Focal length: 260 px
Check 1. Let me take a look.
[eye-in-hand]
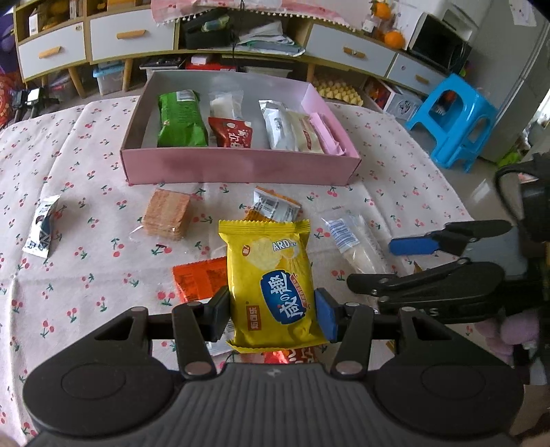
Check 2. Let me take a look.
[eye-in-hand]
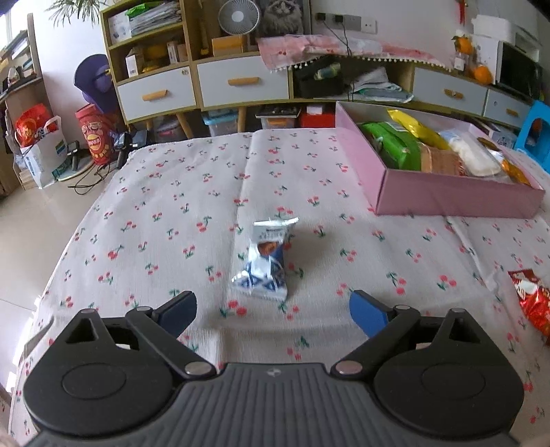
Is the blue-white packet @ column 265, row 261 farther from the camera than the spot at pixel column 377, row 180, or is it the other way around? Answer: spot at pixel column 377, row 180
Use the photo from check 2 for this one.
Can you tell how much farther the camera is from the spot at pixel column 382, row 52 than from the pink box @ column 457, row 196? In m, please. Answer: 0.595
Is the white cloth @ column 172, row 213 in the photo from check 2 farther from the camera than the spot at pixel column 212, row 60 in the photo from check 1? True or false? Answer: False.
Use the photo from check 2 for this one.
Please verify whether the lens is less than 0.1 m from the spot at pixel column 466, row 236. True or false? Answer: False.
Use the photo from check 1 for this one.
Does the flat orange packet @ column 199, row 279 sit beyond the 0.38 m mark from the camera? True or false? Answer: False.
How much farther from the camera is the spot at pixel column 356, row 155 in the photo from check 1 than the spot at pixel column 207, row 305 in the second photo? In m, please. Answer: 0.114
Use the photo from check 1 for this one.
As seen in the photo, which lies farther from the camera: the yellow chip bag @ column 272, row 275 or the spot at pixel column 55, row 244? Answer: spot at pixel column 55, row 244
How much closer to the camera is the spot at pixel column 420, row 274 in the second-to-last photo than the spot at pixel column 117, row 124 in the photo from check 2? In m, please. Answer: 0.889
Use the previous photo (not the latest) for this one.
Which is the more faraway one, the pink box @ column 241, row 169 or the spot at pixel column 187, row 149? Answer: pink box @ column 241, row 169
